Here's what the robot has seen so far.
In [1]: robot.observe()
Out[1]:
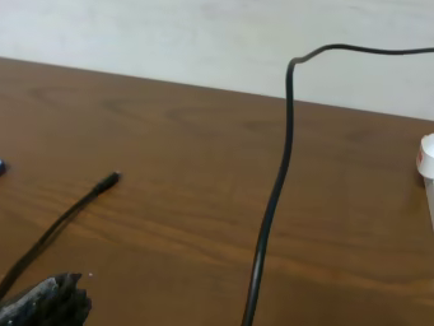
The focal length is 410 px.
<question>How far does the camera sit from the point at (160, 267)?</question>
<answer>0.327 m</answer>
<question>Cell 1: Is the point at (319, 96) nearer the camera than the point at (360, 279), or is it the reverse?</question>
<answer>the point at (360, 279)</answer>
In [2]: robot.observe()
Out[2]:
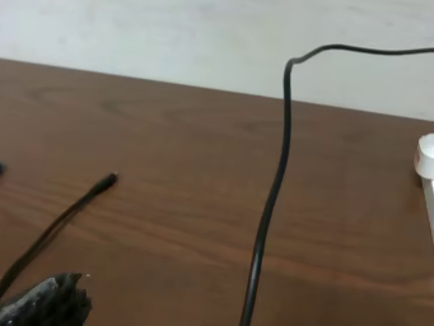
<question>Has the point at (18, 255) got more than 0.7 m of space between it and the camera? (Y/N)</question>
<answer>N</answer>
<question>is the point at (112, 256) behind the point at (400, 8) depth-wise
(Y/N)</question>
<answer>N</answer>
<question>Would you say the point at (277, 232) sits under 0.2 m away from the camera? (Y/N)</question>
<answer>N</answer>
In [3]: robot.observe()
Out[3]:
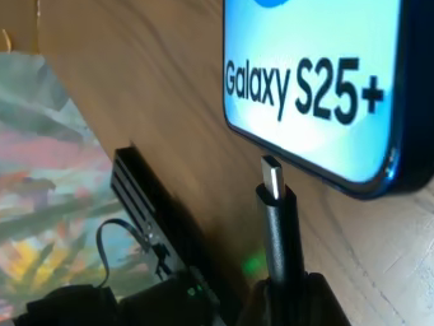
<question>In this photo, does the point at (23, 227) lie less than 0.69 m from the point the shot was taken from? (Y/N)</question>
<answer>N</answer>
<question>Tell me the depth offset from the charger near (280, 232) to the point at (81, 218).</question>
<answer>1.012 m</answer>
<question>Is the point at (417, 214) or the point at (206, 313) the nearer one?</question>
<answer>the point at (417, 214)</answer>
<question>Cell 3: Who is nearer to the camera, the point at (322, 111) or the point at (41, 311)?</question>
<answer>the point at (322, 111)</answer>
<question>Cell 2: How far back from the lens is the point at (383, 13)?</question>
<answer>0.513 m</answer>
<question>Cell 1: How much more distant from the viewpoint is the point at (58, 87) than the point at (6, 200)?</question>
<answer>0.230 m</answer>
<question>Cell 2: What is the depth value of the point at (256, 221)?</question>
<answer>0.370 m</answer>
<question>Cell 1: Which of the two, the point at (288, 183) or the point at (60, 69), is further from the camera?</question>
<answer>the point at (60, 69)</answer>
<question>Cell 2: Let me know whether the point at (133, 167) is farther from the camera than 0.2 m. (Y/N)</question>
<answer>Y</answer>
